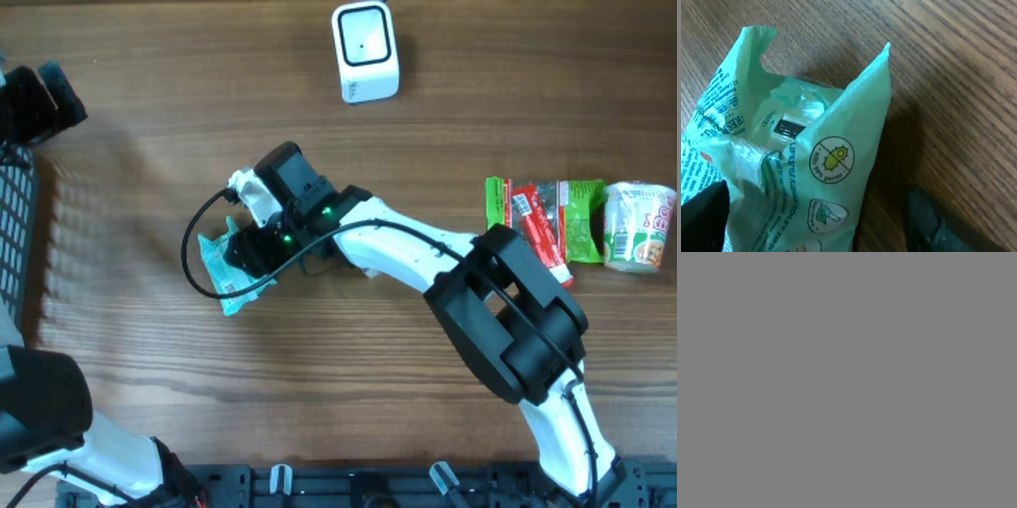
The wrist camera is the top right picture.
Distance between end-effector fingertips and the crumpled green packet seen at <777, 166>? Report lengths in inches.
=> approx. 1.0 in
